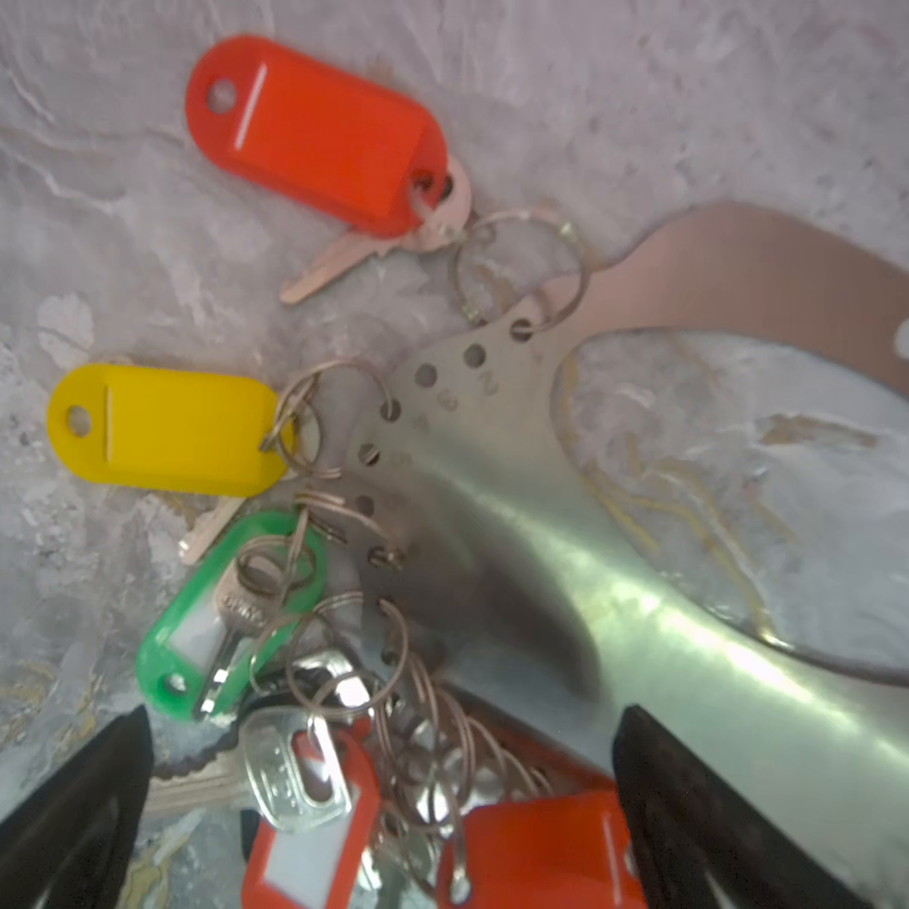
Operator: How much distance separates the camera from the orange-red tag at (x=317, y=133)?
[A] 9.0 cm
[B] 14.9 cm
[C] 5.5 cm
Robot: [A] 9.0 cm
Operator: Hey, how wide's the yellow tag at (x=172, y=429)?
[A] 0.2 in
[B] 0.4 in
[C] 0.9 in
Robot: [C] 0.9 in
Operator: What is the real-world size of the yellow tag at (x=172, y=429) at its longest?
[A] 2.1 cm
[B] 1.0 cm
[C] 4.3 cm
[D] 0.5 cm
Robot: [C] 4.3 cm
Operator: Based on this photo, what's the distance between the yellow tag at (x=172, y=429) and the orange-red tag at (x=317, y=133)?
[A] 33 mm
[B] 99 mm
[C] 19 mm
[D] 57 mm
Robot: [D] 57 mm
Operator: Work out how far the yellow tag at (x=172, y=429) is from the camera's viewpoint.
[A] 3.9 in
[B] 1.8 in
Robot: [A] 3.9 in
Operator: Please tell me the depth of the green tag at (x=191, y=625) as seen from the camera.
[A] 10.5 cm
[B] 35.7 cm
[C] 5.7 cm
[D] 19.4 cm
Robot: [A] 10.5 cm
